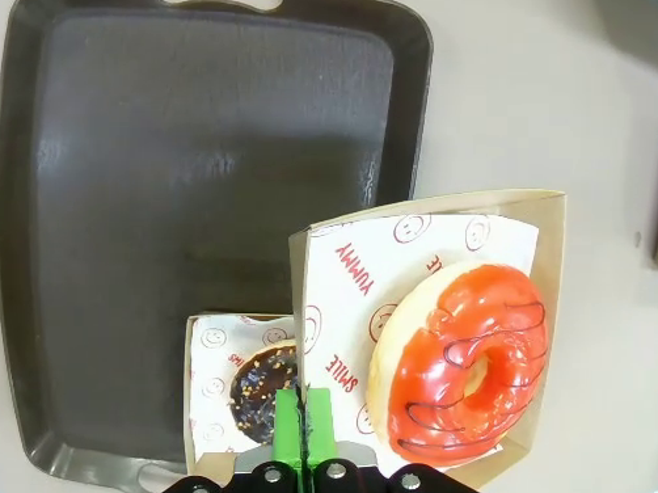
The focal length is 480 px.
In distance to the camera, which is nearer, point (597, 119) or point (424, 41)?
point (424, 41)

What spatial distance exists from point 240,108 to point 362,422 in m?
0.22

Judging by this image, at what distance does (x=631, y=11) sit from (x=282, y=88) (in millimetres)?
340

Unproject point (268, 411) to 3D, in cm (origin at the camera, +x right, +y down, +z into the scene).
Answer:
(-4.4, 11.9, 32.7)

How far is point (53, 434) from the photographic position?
1.119ft

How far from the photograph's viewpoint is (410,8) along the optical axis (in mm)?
317

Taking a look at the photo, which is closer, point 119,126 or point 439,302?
point 439,302

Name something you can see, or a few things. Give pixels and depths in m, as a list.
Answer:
- red donut (465, 362): 0.163 m
- paper-lined carton (346, 265): 0.158 m

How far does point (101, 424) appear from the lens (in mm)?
346

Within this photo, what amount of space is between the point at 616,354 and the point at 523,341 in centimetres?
35.1

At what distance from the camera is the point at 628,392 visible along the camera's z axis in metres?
0.45

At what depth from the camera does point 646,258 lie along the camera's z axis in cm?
40.7

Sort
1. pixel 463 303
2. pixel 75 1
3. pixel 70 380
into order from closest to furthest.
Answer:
pixel 463 303, pixel 75 1, pixel 70 380

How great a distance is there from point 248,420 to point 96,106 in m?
0.25

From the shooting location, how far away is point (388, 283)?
0.550 feet

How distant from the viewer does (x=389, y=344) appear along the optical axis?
16.3 cm

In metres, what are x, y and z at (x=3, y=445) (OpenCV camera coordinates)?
(-0.296, 0.177, 0.333)

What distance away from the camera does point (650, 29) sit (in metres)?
0.35
